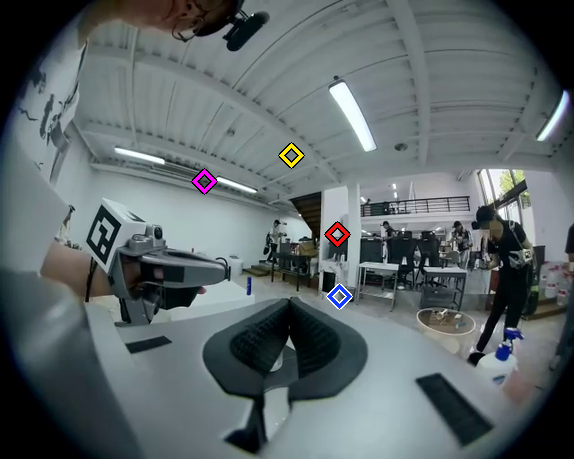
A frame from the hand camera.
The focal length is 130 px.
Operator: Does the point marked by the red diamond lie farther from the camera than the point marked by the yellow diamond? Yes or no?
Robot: yes
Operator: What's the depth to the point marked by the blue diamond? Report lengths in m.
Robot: 2.63 m
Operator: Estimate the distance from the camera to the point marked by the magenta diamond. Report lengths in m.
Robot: 4.03 m
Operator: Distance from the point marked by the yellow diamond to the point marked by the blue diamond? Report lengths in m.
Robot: 3.23 m
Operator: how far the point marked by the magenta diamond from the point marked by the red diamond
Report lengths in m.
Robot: 4.80 m
